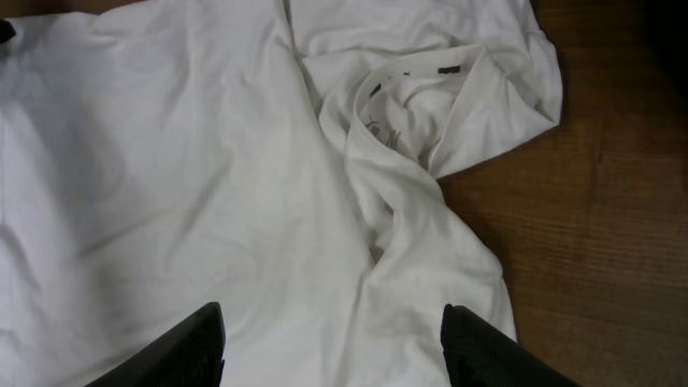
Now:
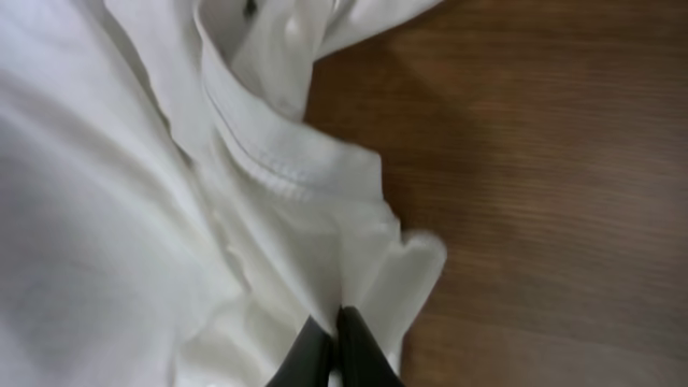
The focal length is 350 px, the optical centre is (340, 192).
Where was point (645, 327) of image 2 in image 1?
[558, 293]
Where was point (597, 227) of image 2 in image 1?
[517, 222]
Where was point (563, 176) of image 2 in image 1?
[492, 188]
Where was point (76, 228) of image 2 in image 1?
[182, 228]
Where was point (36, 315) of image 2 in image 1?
[147, 290]
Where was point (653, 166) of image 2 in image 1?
[547, 180]
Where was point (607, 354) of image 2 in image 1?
[535, 314]
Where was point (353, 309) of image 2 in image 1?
on the gripper
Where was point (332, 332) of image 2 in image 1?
on the gripper
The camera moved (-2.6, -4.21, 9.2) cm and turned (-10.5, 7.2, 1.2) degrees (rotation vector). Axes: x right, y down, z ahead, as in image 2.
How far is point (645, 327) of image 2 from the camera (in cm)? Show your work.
Match in image 1: (558, 293)
Lens distortion: small
With the camera's turn undone = (558, 293) rotated by (10.5, -7.2, -1.2) degrees = (497, 218)
Shift in x = 497 - 645 = -148 px
Pixels from centre = 497 - 340 = 157 px
Depth = (focal length * move right - pixels from centre * move ahead) / shift = (350 * (-2.6) - 157 * 9.2) / (-148) = (-910 - 1444.4) / (-148) = -2354.4 / (-148) = 15.9 cm
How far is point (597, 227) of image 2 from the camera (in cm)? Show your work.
Match in image 1: (517, 222)
Lens distortion: small
With the camera's turn undone = (517, 222) rotated by (10.5, -7.2, -1.2) degrees = (465, 155)
Shift in x = 465 - 597 = -132 px
Pixels from centre = 465 - 340 = 125 px
Depth = (focal length * move right - pixels from centre * move ahead) / shift = (350 * (-2.6) - 125 * 9.2) / (-132) = (-910 - 1150) / (-132) = -2060 / (-132) = 15.6 cm
